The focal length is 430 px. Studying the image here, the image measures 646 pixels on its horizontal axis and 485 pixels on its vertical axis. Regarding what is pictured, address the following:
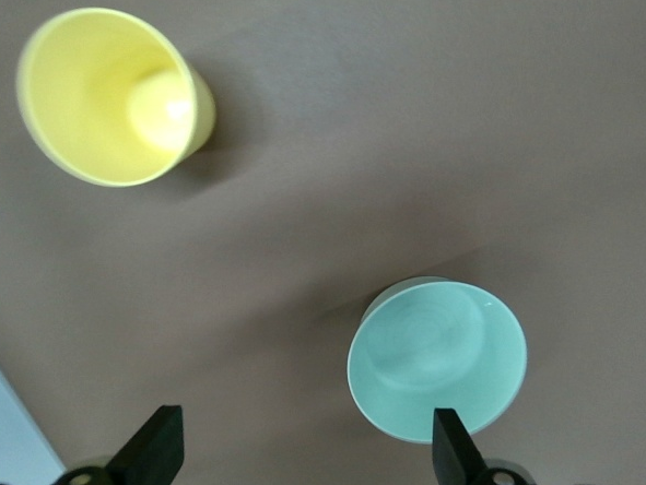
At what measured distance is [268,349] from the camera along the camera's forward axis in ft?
1.045

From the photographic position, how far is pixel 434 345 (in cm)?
32.3

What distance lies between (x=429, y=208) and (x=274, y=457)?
23.6cm

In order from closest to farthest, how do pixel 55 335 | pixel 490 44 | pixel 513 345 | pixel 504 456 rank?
pixel 490 44 → pixel 513 345 → pixel 55 335 → pixel 504 456

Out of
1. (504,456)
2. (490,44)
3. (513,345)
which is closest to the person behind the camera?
(490,44)

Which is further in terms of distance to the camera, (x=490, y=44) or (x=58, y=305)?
(x=58, y=305)

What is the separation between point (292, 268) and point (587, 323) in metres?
0.232

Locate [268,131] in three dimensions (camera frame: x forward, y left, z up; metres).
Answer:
(0.279, 0.035, 0.072)

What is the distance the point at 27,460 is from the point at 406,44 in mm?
403

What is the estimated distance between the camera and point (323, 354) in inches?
12.63

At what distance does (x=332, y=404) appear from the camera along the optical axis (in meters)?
0.332

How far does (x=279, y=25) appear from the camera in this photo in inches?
10.37

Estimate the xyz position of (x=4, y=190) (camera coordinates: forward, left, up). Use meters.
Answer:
(0.286, 0.210, 0.034)

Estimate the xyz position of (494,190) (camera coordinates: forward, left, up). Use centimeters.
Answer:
(29.1, -11.9, 3.6)

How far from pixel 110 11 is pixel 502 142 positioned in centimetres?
23.5

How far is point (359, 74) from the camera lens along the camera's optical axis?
27.1 cm

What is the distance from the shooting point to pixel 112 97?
0.838ft

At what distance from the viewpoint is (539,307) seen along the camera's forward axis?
1.032 ft

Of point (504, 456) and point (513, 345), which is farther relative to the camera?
point (504, 456)

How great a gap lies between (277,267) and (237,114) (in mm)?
106

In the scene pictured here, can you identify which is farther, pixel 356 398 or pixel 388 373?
pixel 388 373

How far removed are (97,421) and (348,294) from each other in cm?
22.2

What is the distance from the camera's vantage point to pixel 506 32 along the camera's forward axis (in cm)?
26.6
